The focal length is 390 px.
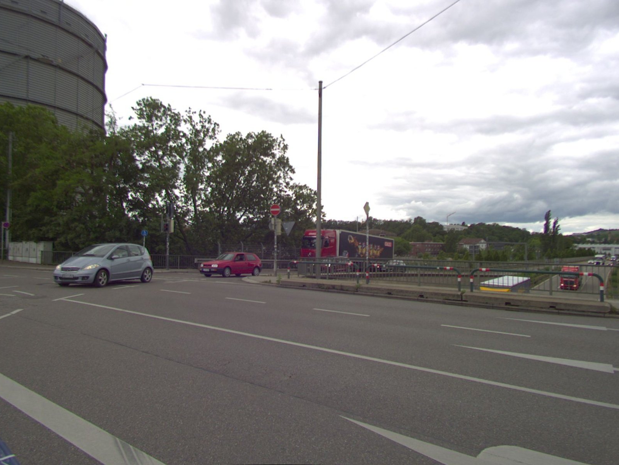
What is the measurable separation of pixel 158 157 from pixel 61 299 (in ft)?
75.0

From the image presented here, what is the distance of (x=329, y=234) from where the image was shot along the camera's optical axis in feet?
117

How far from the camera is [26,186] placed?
27.9 m

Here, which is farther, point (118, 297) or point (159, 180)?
point (159, 180)

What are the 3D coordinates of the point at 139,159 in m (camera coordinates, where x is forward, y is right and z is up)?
(33.99, -15.48, 6.46)

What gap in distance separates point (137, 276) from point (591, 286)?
15.6 metres

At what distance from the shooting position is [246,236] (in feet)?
124

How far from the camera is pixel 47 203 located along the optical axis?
2670 centimetres

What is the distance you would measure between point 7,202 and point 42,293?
30.6m

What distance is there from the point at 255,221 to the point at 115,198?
1267 cm

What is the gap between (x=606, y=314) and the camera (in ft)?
32.0

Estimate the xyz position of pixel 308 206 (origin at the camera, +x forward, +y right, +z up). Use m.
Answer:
(42.94, -0.22, 2.82)

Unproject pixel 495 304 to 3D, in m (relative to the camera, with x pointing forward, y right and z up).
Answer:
(11.07, 5.12, -1.92)

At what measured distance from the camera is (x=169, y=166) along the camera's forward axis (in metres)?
35.6

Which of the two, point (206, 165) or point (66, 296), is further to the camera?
point (206, 165)

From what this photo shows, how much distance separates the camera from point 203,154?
116 feet

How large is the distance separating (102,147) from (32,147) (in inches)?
312

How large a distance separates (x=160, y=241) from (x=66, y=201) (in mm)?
7554

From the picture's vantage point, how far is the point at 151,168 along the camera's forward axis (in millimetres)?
33433

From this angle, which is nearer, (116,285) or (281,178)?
(116,285)

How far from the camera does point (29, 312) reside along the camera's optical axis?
305 inches

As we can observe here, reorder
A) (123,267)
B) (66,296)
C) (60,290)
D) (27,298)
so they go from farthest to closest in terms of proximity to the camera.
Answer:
(123,267) → (60,290) → (66,296) → (27,298)

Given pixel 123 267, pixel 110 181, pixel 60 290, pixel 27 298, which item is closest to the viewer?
pixel 27 298
